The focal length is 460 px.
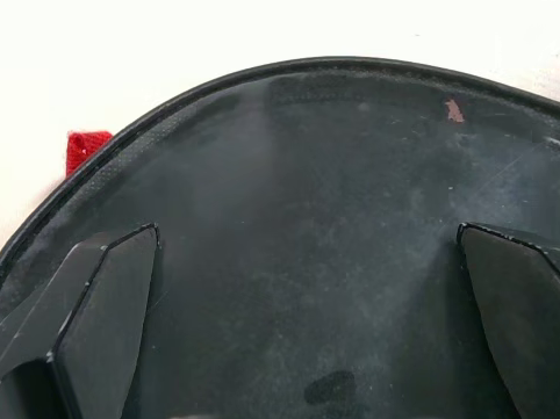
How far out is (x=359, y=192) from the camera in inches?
4.54

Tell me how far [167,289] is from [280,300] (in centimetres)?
2.5

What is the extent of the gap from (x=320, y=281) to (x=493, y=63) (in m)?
0.108

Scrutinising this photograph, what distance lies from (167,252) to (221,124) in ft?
0.133

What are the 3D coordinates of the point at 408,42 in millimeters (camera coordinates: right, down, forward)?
(46, -60, 162)

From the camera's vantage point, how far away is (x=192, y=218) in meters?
0.112

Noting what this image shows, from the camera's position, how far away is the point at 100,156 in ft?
0.388

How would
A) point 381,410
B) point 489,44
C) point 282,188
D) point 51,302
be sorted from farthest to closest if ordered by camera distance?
point 489,44 → point 282,188 → point 381,410 → point 51,302

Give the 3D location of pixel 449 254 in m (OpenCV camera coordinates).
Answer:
(0.039, 0.011, 0.106)

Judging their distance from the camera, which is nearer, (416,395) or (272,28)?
(416,395)

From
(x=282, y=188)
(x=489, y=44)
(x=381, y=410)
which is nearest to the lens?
(x=381, y=410)

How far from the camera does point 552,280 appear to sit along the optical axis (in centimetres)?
7.1

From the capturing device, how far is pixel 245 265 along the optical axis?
0.346 ft

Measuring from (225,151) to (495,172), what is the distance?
0.071m

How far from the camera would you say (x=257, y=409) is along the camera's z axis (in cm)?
9.0

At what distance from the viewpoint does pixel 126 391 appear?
80mm

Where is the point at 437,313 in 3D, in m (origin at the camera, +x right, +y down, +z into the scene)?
(0.034, 0.023, 0.099)

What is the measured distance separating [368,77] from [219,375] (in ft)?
0.305

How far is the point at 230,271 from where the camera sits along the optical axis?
0.105 m

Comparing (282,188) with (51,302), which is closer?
(51,302)

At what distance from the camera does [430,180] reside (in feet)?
0.383
